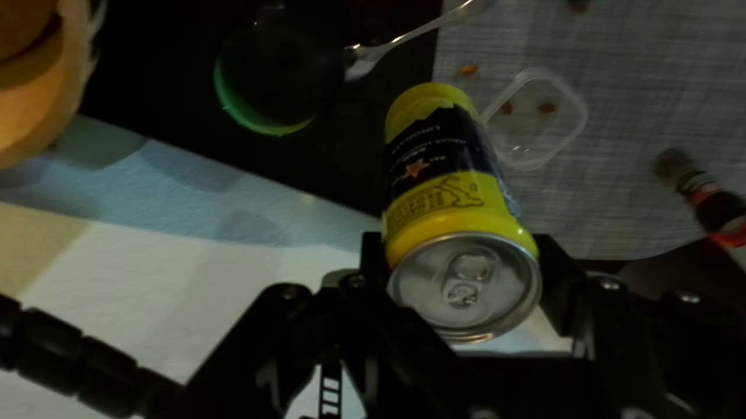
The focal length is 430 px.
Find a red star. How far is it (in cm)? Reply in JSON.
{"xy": [412, 167], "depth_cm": 15.9}
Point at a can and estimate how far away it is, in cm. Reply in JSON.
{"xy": [462, 252], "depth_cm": 13.6}
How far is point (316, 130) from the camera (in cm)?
45.9
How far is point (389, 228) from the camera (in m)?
0.149
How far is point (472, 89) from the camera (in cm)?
43.0
